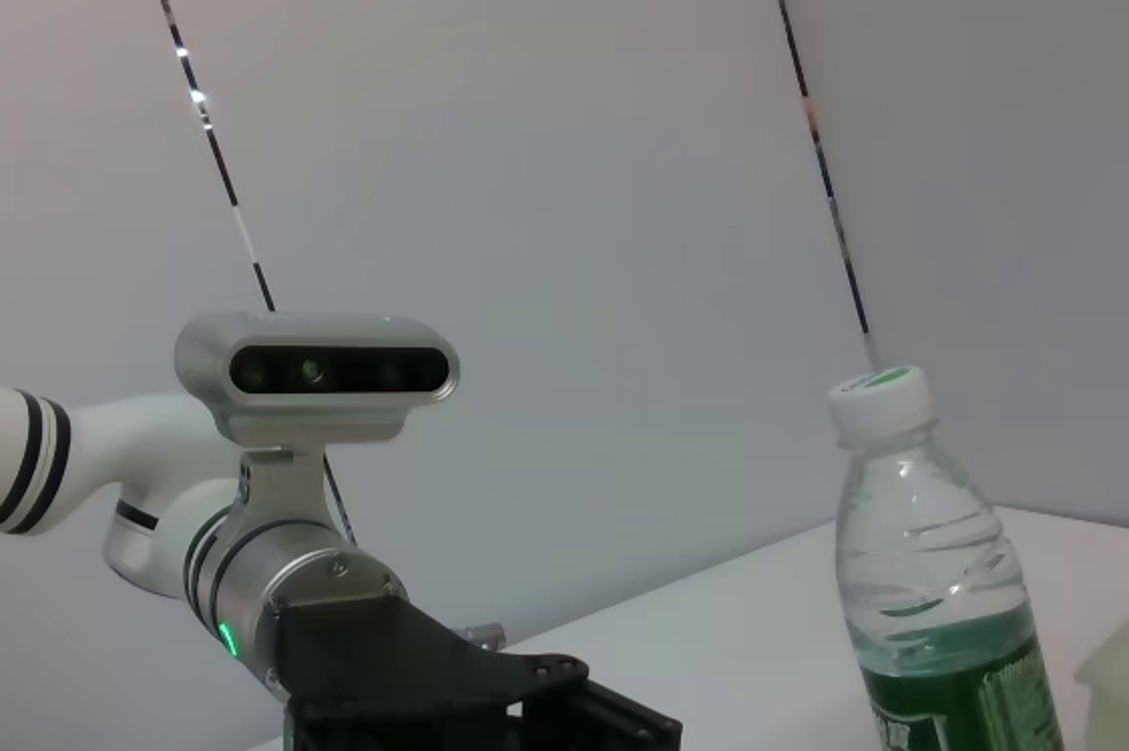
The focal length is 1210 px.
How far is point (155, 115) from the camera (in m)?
0.792
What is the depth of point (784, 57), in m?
0.878
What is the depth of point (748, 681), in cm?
68.4
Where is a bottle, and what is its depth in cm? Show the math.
Position in the image: (949, 665)
Endpoints: (853, 652), (1029, 603)
Size in pixels = √((1029 - 853)² + (652 - 603)²) = 183 px
Physical size ≈ 6.0 cm
Depth = focal length · physical size / size in pixels = 1210 · 6.0 / 183 = 39.7 cm
